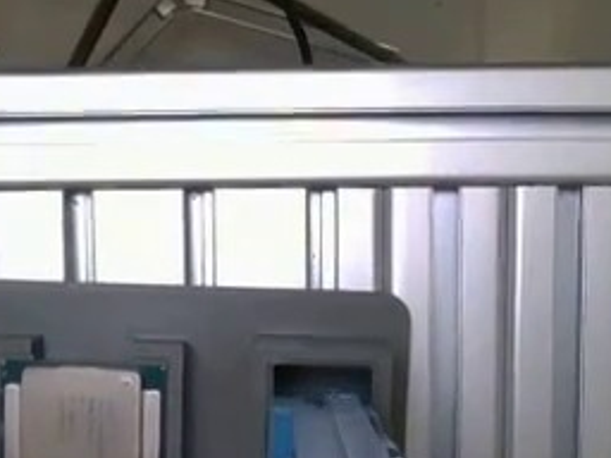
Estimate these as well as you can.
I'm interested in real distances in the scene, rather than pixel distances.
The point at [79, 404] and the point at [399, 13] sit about 92.3 cm from each other.
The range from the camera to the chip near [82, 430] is 28.5 cm.
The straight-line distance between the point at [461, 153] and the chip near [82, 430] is 14.9 cm.
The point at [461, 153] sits 31.2 cm from the camera.
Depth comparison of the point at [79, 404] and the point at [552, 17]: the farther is the point at [552, 17].
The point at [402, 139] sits 31.2 cm from the camera.
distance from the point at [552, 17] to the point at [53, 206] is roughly 94.0 cm
